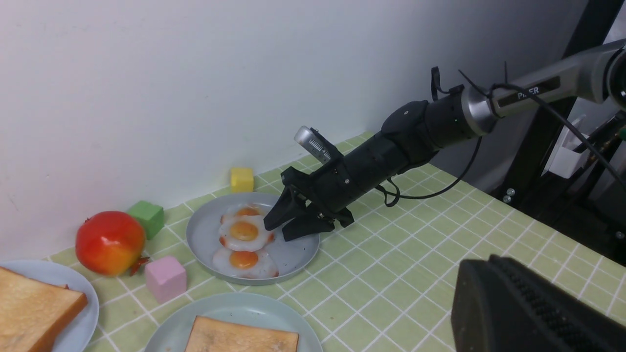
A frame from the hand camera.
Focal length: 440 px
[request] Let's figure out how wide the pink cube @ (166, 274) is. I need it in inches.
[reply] 1.9 inches
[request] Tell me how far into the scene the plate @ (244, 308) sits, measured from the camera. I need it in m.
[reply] 0.524 metres
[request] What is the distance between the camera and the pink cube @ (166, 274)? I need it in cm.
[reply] 51.3 centimetres
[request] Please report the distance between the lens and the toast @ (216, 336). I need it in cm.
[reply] 46.9 centimetres
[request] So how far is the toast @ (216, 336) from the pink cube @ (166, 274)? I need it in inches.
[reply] 3.9 inches
